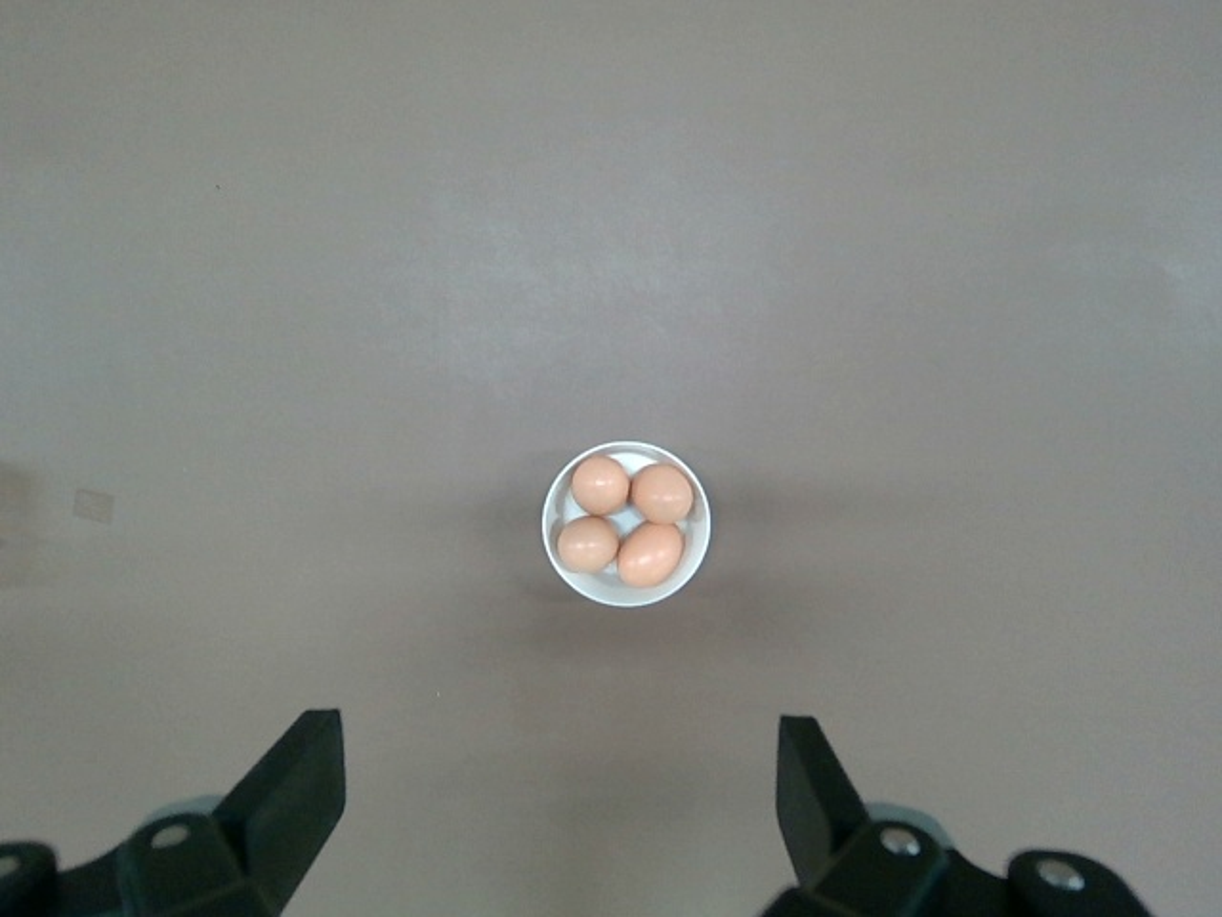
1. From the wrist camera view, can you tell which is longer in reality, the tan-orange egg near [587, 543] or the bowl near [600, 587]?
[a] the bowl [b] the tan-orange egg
[a]
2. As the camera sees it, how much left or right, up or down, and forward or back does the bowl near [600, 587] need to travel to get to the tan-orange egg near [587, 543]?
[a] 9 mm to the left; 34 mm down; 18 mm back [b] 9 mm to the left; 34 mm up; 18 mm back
[b]
